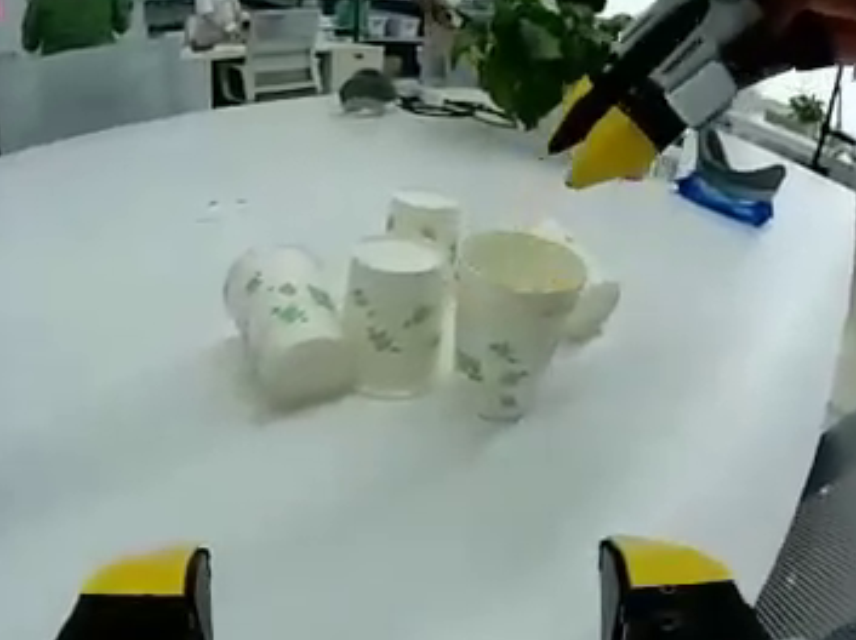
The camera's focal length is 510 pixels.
For a 30 millimetres opening, is the cup at (510,313) narrow enough? Write 1 for yes and 0 for no. 0
Give me the longest visible dimension of the cup at (510,313). 114 millimetres
Checking: how far is the plant at (529,47) from my camera right now? 717 millimetres
What's the depth to the cup at (510,313)? 259 millimetres
